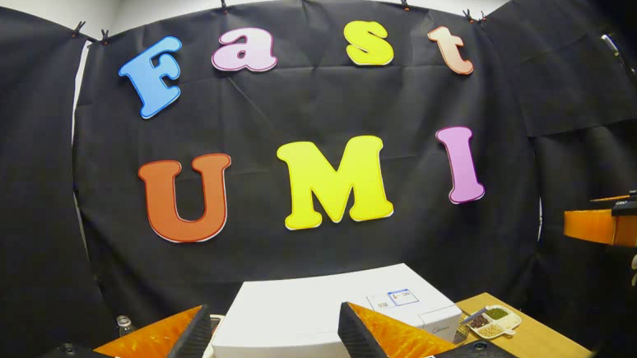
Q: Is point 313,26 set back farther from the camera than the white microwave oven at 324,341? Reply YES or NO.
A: YES.
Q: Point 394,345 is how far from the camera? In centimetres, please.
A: 9
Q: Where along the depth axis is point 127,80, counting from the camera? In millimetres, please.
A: 701
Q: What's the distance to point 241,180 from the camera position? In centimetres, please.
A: 75
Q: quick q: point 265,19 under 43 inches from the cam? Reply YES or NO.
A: YES.
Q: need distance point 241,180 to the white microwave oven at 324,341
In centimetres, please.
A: 57
